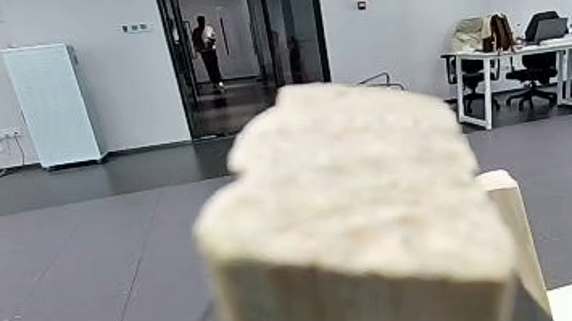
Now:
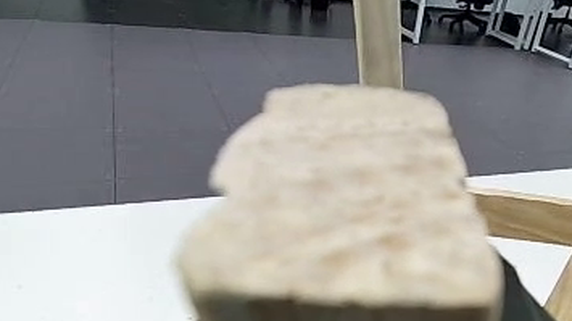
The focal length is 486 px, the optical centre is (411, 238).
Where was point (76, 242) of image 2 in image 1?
out of view
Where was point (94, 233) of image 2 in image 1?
out of view
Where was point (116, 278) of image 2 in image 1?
out of view
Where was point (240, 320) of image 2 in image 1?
on the gripper
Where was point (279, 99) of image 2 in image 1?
on the gripper
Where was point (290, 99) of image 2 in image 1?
on the gripper
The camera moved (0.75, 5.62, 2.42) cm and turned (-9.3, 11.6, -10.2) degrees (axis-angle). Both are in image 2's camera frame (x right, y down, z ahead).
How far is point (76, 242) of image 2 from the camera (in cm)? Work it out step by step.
In image 1: out of view, so can't triangulate
Depth by eye ≈ 39.2 cm
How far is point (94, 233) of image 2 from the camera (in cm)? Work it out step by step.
In image 1: out of view, so can't triangulate
Depth by eye ≈ 40.6 cm
